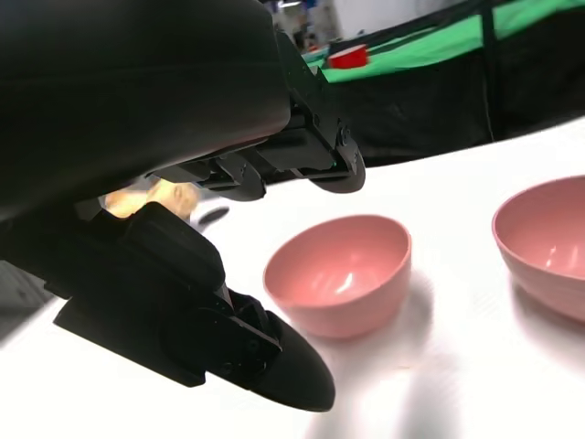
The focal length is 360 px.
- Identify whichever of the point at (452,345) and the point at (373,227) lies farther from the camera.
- The point at (373,227).
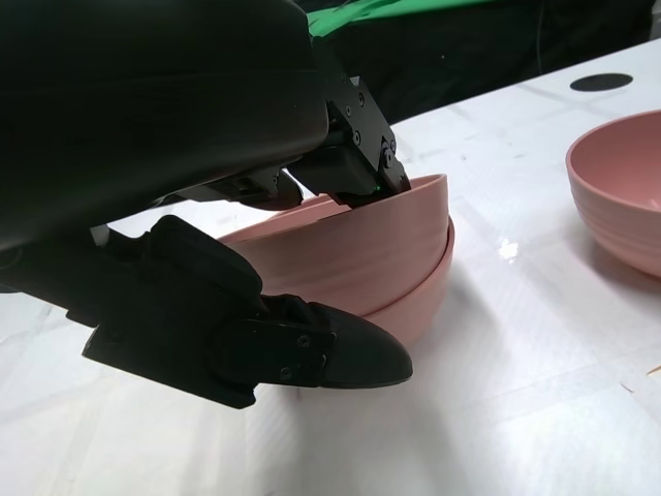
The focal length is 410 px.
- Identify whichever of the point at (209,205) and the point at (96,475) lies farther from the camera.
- The point at (209,205).
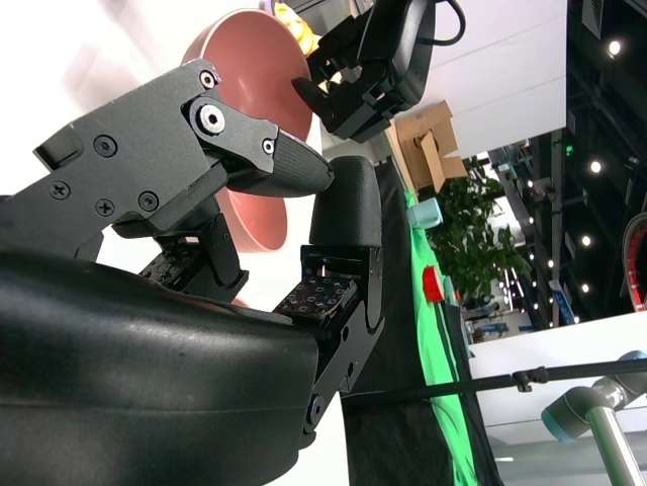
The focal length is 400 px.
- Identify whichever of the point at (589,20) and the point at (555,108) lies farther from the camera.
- The point at (589,20).
